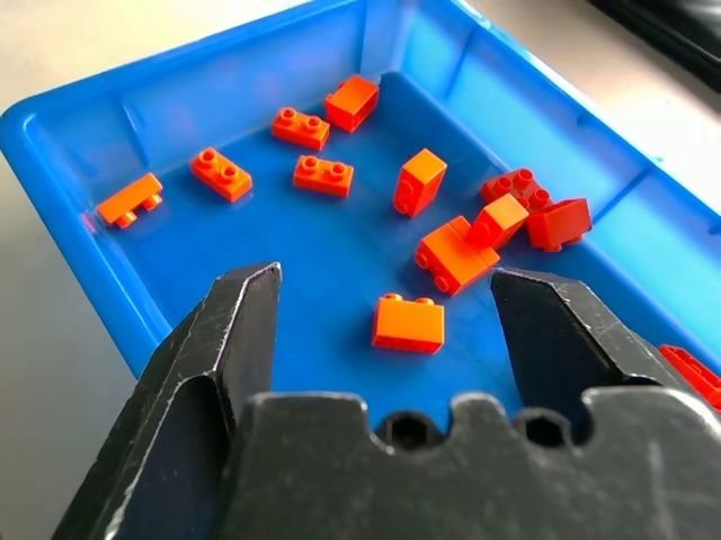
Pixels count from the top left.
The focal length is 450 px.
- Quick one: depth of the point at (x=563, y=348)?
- 7.3 centimeters
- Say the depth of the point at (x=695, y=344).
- 22.0 centimeters
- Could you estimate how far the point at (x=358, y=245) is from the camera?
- 22.7 centimeters
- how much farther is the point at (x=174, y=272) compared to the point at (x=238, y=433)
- 15.6 centimeters
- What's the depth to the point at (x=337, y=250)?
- 22.5 centimeters
